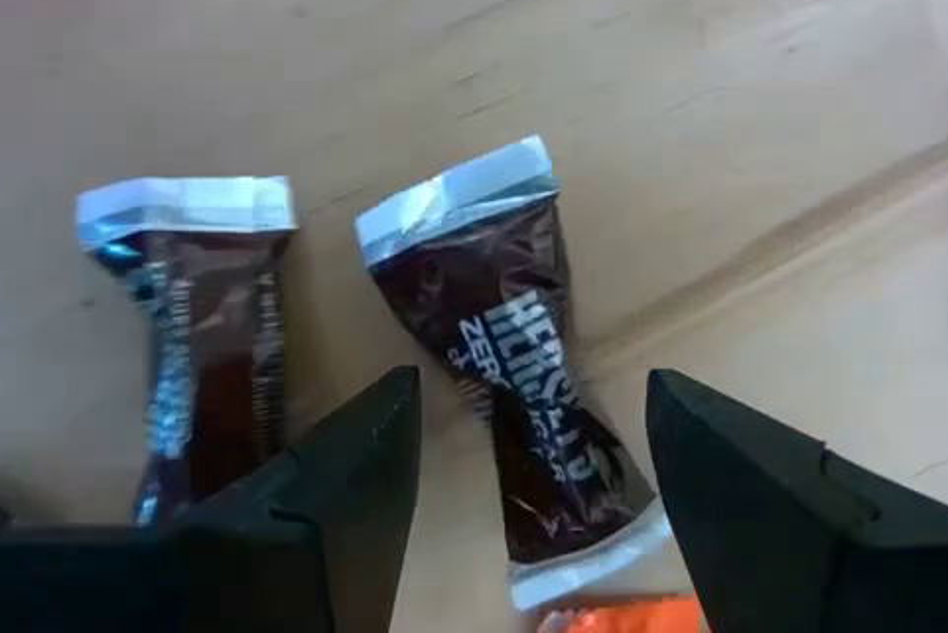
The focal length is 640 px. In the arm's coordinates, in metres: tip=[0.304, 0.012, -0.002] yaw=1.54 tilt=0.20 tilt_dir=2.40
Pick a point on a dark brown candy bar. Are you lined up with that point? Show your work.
Dark brown candy bar: at (521, 387)
Going straight down, the gripper lands at: (537, 395)
Offset right in the image ~ -0.005 m
Offset up in the image ~ 0.005 m
Image right, in the arm's axes = (cos(yaw), sin(yaw)) = (cos(1.54), sin(1.54)) = (0.031, 1.000)
Image up, in the arm's axes = (-sin(yaw), cos(yaw)) = (-1.000, 0.031)
Move = offset right * image right + offset up * image up = -0.005 * (0.031, 1.000) + 0.005 * (-1.000, 0.031) = (-0.005, -0.005) m
New position = tip + move = (0.304, 0.012) + (-0.005, -0.005) = (0.299, 0.007) m
Length of the move = sqrt((-0.005)**2 + (-0.005)**2) = 0.007 m
Lined up (within 0.02 m)? 0.007 < 0.02, so yes
